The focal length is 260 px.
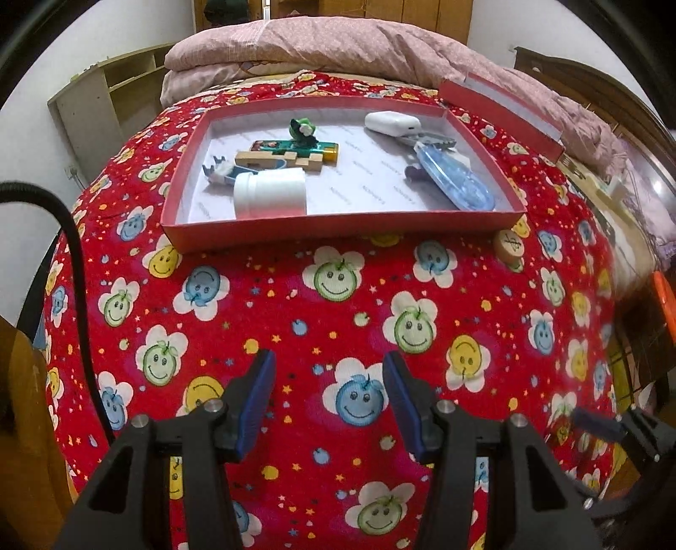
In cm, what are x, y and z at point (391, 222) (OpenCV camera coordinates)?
(4.1, -4.2, 15.8)

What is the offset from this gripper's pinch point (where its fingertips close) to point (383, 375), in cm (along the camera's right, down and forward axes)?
(2.8, 0.6, -1.3)

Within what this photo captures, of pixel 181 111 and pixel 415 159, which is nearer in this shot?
pixel 415 159

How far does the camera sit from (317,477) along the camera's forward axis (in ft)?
0.368

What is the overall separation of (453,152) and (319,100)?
149 millimetres

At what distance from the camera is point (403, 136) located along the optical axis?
214mm

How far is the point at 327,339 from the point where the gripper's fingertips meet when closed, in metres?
0.017

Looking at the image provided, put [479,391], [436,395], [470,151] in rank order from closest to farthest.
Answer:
[436,395], [479,391], [470,151]

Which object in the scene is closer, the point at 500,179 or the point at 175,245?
the point at 175,245

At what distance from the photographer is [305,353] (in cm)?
14.2

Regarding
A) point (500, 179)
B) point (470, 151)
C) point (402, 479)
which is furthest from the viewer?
point (470, 151)

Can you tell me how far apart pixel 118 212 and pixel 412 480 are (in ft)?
1.027

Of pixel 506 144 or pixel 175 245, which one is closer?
pixel 175 245

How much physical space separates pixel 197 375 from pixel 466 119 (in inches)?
20.83

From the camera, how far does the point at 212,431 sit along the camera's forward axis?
6.5 centimetres

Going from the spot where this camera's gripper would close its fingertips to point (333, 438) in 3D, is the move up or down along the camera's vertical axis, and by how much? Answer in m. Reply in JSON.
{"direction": "down", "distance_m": 0.045}

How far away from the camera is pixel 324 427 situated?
0.410 feet

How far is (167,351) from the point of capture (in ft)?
0.449

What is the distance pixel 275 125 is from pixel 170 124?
0.226m

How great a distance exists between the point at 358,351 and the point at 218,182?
6.82 inches

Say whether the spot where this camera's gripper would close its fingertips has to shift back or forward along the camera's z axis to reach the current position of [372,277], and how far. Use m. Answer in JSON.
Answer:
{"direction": "forward", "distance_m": 0.033}

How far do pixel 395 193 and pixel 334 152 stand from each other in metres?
0.064

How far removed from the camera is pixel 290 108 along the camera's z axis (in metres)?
0.225

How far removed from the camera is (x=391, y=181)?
0.202 meters

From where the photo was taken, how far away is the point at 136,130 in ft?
4.013

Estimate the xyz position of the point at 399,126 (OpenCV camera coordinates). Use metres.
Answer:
(0.069, -0.156, 0.206)

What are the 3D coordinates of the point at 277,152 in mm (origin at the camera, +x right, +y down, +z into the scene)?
(-43, -119, 199)
